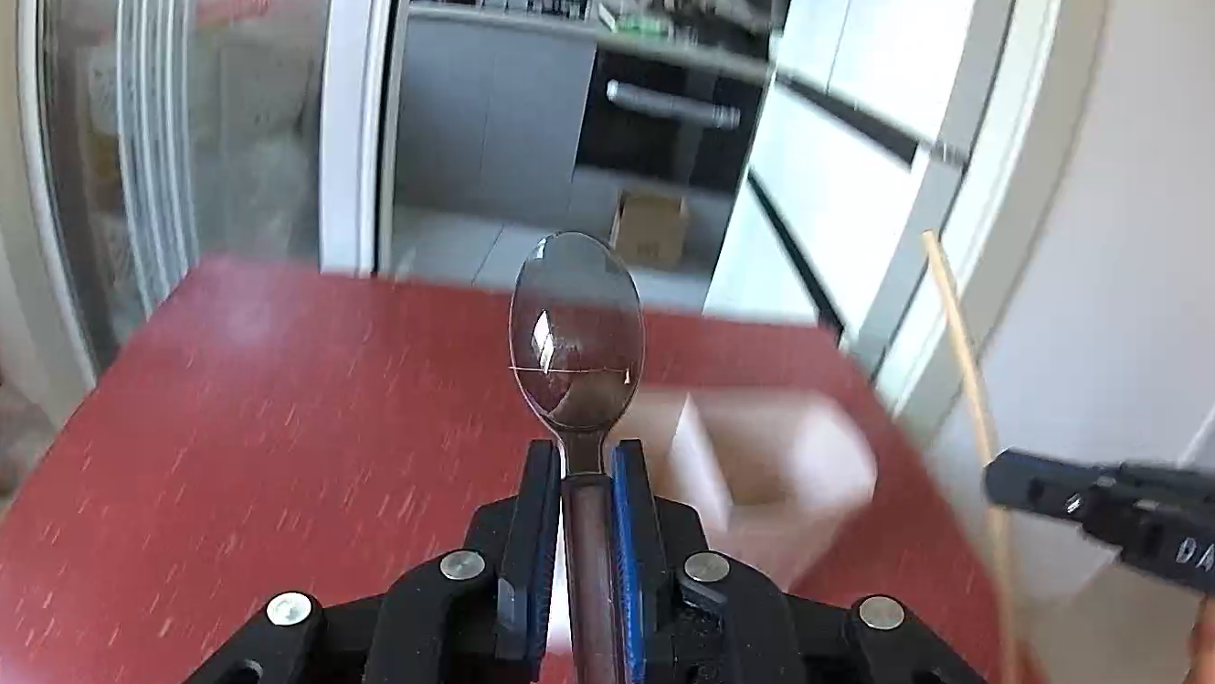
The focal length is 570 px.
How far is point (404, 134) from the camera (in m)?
1.95
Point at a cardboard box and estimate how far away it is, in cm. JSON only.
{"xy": [650, 227], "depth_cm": 189.2}
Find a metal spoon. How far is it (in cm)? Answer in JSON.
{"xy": [579, 327], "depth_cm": 12.5}
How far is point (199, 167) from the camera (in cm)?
61.1
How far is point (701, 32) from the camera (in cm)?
178.3
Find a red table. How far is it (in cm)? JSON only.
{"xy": [262, 464], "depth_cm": 33.9}
